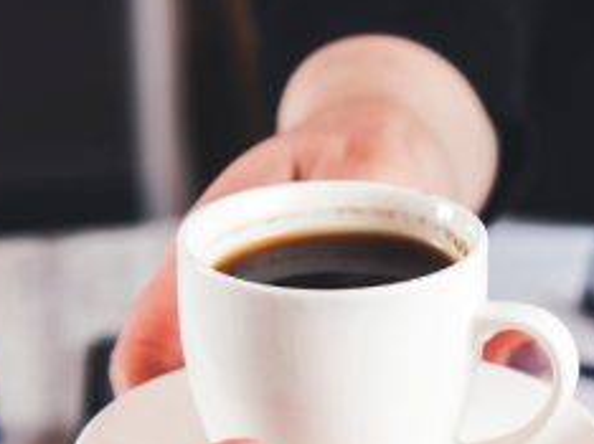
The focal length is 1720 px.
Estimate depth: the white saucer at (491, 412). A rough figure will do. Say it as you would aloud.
forty-six centimetres
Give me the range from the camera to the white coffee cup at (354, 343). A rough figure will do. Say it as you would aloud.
forty centimetres
